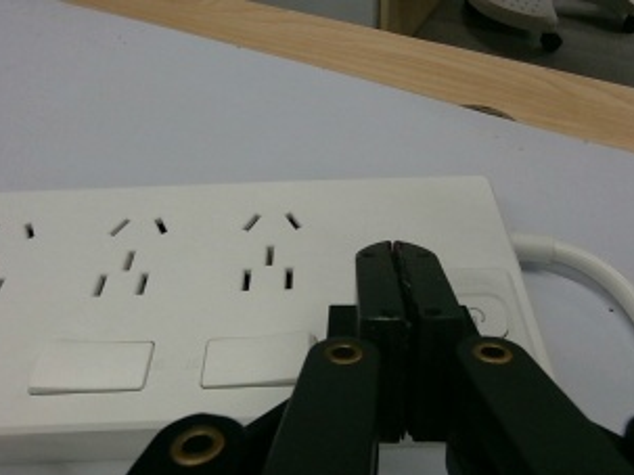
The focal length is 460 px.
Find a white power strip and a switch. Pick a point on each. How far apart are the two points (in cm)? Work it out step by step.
White power strip: at (120, 308), depth ≈ 13.1 cm
Switch: at (80, 367), depth ≈ 11.9 cm
Offset across the image ≈ 1.5 cm
Depth offset = 13.1 - 11.9 = 1.2 cm
Straight-line distance = √(offset across the image² + depth offset²) = √(1.5² + 1.2²) = 1.9 cm
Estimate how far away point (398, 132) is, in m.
0.220
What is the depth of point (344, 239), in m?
0.146
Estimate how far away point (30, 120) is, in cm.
23.1
